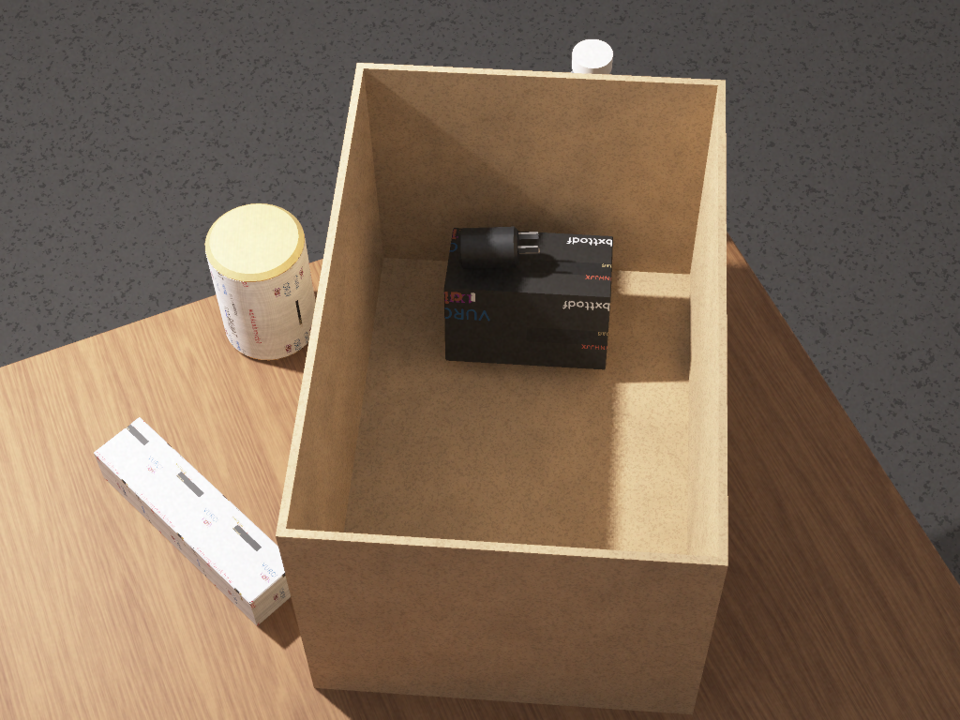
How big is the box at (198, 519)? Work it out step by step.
True size ≈ 17.9 cm
Edges: (113, 437), (284, 602)
Size in pixels = √((284 − 113)² + (602 − 437)²) = 238 px
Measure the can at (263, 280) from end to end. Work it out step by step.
True size ≈ 12.5 cm
Edges: (245, 206), (283, 358)
Size in pixels = √((283 − 245)² + (358 − 206)²) = 157 px
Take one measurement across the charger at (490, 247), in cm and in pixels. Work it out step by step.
True size ≈ 5.9 cm
Edges: (457, 248), (537, 246)
Size in pixels = √((537 − 457)² + (248 − 246)²) = 80 px
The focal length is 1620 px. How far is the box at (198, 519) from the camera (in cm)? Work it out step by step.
Depth = focal length × true size ÷ size in pixels = 1620 × 17.9 ÷ 238 = 121.8 cm
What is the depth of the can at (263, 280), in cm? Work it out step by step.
Depth = focal length × true size ÷ size in pixels = 1620 × 12.5 ÷ 157 = 129.0 cm
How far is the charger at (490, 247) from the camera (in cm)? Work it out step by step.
Depth = focal length × true size ÷ size in pixels = 1620 × 5.9 ÷ 80 = 119.5 cm
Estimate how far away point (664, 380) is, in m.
1.25
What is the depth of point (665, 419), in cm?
123.3
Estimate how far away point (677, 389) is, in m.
1.25
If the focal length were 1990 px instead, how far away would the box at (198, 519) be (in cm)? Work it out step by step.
Depth = focal length × true size ÷ size in pixels = 1990 × 17.9 ÷ 238 = 149.7 cm
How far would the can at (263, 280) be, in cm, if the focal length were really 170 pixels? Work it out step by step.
Depth = focal length × true size ÷ size in pixels = 170 × 12.5 ÷ 157 = 13.5 cm
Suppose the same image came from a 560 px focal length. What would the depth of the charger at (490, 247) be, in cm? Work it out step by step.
Depth = focal length × true size ÷ size in pixels = 560 × 5.9 ÷ 80 = 41.3 cm
